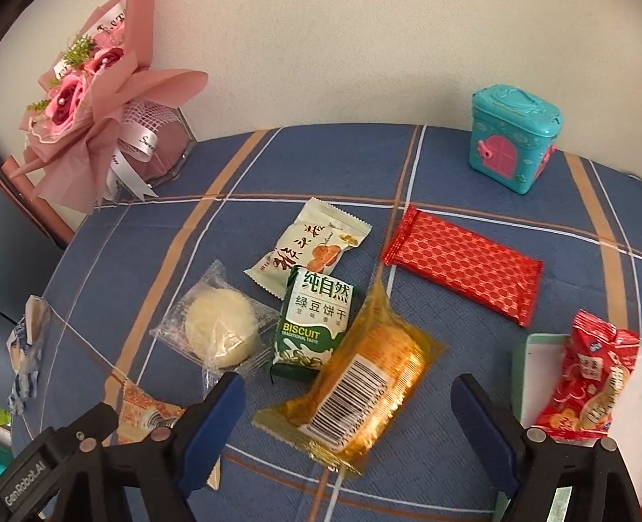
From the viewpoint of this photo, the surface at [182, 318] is 189 mm away.
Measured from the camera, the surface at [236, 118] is 398 mm away.
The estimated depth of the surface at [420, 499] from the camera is 119 mm.
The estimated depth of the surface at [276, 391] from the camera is 183 mm.
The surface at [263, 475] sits 150 mm from the camera.
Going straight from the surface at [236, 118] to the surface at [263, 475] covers 452 mm.
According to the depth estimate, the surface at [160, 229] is 329 mm from the camera.
